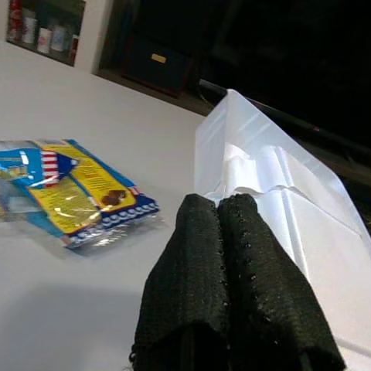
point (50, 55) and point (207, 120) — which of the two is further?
point (50, 55)

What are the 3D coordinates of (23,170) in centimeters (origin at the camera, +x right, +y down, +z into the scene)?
(-12.5, -1.2, 24.6)

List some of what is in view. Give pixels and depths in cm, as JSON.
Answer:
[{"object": "white plastic bag", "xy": [297, 209], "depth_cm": 13.8}]

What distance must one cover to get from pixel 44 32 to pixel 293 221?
1165 mm

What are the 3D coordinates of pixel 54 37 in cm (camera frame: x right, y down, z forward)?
(-43.8, -49.6, 105.5)

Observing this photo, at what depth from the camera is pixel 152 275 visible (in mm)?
65

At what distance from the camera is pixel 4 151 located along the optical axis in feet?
0.83

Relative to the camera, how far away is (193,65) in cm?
106.6

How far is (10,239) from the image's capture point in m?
0.22

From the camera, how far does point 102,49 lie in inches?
40.81

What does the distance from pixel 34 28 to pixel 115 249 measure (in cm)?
107.5

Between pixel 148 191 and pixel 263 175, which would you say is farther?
pixel 148 191

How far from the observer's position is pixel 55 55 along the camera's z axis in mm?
1083

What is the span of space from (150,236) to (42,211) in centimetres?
8.8

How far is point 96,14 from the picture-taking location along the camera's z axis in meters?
0.94

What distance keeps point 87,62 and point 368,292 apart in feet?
3.48

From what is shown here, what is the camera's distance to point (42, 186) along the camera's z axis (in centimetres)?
24.3

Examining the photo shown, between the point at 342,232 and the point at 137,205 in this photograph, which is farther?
the point at 137,205
